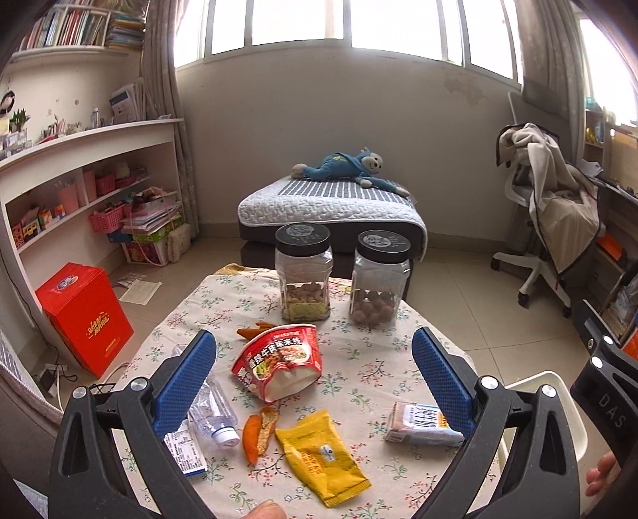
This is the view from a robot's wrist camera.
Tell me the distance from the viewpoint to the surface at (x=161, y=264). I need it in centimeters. About 111.8 cm.
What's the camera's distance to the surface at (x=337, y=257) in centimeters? Estimated at 72.1 cm.
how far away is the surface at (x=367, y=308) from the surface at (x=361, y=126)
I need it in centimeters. It's about 96.9 cm.
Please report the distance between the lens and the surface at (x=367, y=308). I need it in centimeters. Maybe 41.5 cm.
